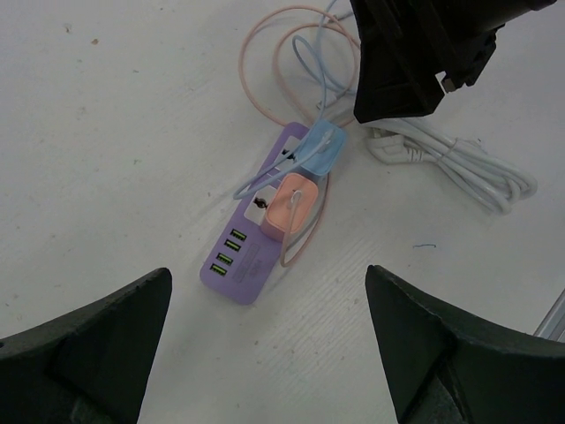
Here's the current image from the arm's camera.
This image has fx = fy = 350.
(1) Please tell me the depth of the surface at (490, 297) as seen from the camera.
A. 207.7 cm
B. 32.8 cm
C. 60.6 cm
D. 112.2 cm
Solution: B
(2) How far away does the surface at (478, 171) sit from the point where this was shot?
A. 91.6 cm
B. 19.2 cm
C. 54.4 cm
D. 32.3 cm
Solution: D
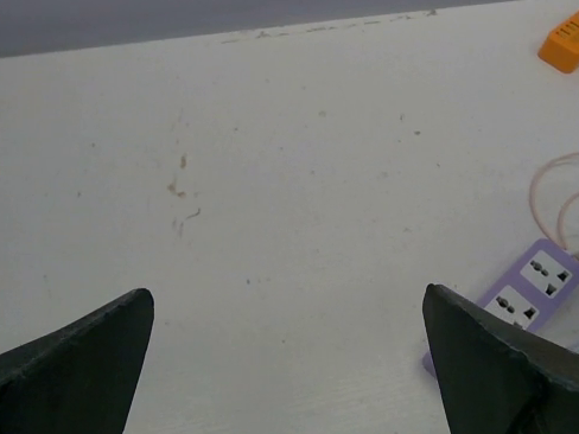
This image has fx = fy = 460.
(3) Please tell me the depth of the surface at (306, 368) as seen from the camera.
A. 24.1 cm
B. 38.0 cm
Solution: B
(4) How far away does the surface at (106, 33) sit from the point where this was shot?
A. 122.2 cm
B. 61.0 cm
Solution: B
